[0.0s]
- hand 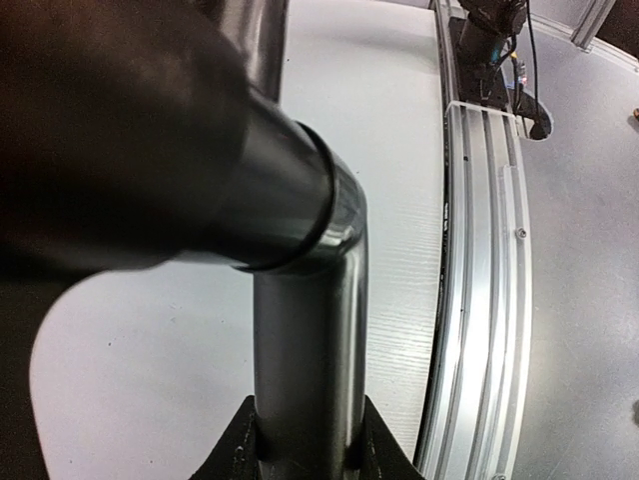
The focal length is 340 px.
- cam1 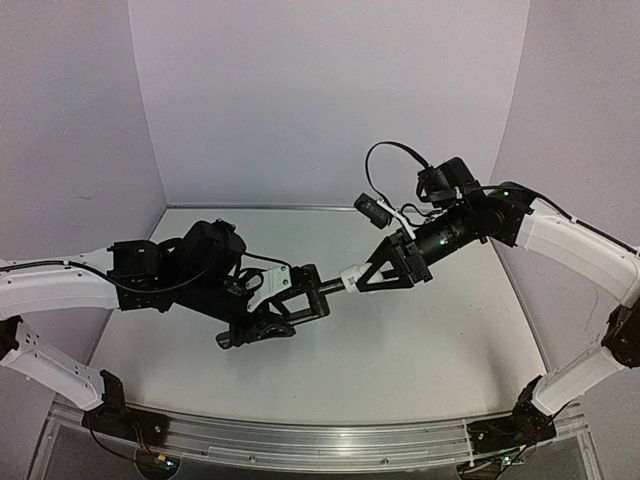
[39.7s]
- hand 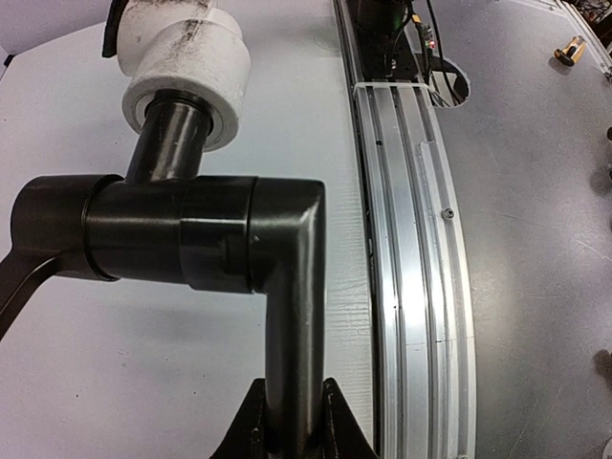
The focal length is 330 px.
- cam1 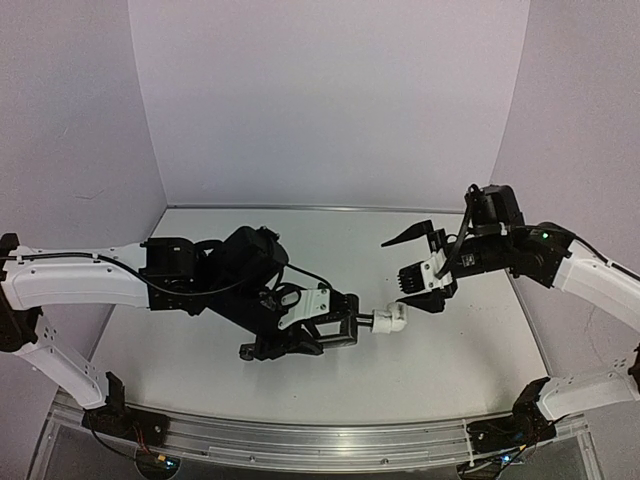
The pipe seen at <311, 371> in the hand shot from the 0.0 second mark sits 0.069 m from the camera.
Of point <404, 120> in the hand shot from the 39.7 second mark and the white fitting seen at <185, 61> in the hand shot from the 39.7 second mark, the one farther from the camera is point <404, 120> in the hand shot from the 39.7 second mark.
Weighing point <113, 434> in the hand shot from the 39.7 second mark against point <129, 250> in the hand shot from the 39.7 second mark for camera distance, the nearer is point <129, 250> in the hand shot from the 39.7 second mark.
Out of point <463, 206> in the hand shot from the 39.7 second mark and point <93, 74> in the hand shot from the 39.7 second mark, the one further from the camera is point <93, 74> in the hand shot from the 39.7 second mark.
